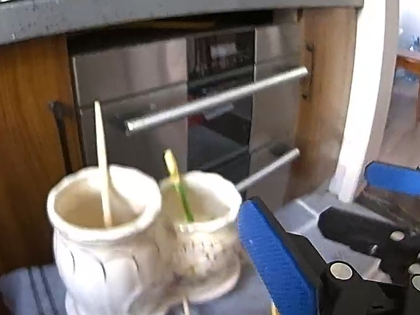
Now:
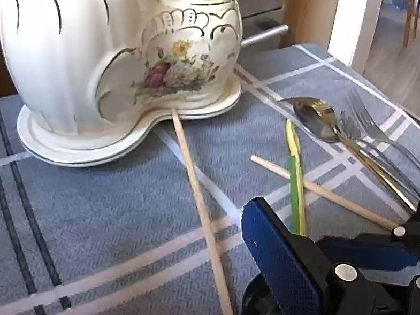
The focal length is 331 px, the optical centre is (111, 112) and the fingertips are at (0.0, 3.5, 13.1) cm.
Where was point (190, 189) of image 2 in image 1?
out of view
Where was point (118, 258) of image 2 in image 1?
out of view
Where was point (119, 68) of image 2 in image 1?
[144, 292]
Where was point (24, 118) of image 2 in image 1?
[71, 301]
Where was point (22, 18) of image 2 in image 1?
[77, 267]
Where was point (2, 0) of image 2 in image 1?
[60, 247]
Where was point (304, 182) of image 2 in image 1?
out of view
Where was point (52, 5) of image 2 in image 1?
[99, 267]
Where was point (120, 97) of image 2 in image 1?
[144, 299]
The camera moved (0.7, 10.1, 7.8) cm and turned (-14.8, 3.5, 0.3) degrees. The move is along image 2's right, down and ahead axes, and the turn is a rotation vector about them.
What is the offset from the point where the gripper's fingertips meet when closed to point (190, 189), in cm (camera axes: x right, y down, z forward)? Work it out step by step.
Match in image 1: out of view, so can't triangulate
Depth ≈ 21.0 cm
Right of the camera ≈ 5.2 cm
Down from the camera ≈ 5.1 cm
Offset = (right, down, depth) - fingertips = (5.2, 5.1, 21.0) - (0.0, 3.5, 13.1) = (5.2, 1.6, 7.9) cm
Between the fingers? no
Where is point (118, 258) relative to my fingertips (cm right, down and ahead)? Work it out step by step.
Match in image 1: out of view, so can't triangulate
Depth ≈ 17.3 cm
Right of the camera ≈ 0.4 cm
Down from the camera ≈ 8.2 cm
Offset = (right, down, depth) - fingertips = (0.4, 8.2, 17.3) - (0.0, 3.5, 13.1) = (0.4, 4.7, 4.2) cm
Between the fingers? no
